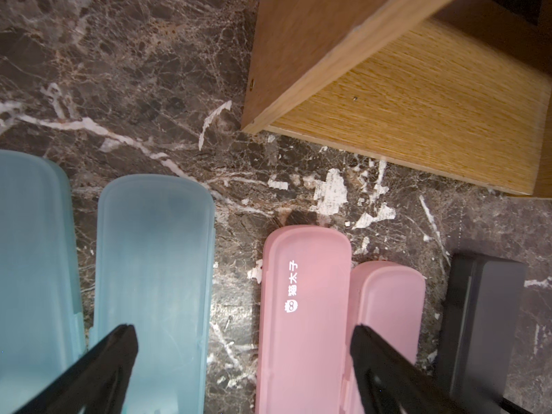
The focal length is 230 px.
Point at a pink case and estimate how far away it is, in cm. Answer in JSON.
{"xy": [306, 304], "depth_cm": 18.6}
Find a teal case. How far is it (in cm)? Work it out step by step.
Position in the image: (155, 257)
Edge pixels: (95, 291), (211, 298)
Size in the image = sqrt((211 - 95)^2 + (298 - 291)^2) = 116 px
Physical size ≈ 7.6 cm
Depth = focal length * physical size / size in the image = 230 * 7.6 / 116 = 15.1 cm
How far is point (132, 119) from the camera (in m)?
0.161
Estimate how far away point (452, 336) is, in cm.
23.6
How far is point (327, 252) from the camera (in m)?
0.188
